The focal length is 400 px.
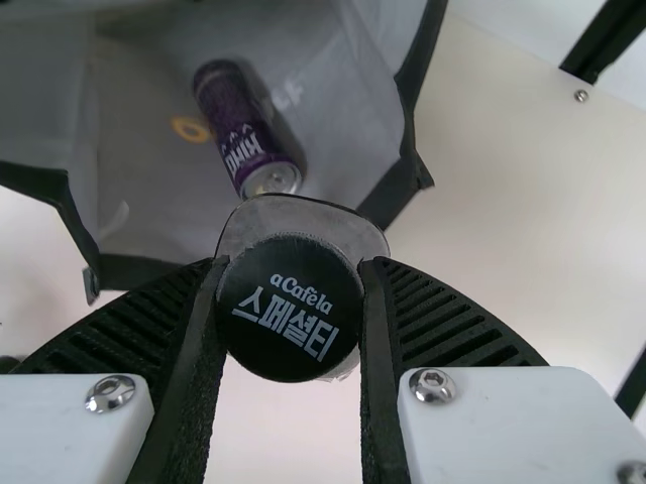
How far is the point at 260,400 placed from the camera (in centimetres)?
35.2

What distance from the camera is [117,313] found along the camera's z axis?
0.09 meters

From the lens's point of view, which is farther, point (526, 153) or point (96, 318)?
point (526, 153)

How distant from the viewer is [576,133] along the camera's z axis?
402mm

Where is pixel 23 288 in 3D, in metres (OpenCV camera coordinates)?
(-0.300, 0.048, 0.392)

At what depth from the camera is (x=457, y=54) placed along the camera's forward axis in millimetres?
436

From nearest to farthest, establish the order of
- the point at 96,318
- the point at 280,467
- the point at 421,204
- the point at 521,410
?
the point at 521,410 → the point at 96,318 → the point at 280,467 → the point at 421,204

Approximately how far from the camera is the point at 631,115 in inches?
15.88

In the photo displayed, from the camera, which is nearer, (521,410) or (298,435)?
(521,410)

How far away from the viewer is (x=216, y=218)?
1.230 feet

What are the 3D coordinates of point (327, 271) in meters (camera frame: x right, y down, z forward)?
(0.001, 0.007, 0.097)

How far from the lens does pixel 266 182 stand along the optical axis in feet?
1.09

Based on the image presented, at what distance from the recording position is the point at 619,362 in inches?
13.49

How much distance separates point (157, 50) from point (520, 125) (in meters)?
0.40

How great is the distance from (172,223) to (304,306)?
0.31 meters

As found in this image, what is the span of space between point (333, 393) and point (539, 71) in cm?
39.7

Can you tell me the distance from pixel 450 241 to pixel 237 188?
0.20 m

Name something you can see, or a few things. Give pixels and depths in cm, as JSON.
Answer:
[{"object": "cap", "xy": [291, 308], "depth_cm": 9.7}]
